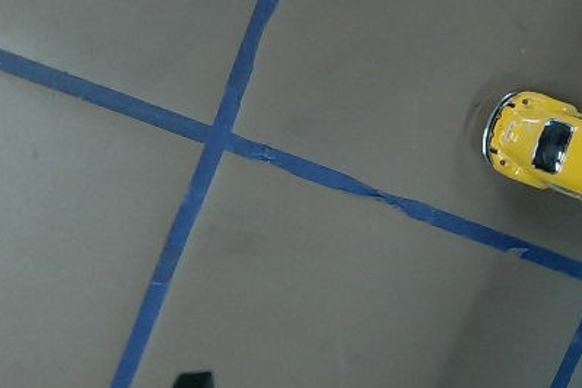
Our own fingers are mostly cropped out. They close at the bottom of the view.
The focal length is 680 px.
How far off is the car at (543,143) from the hand's fingertips? -> 21.0 cm
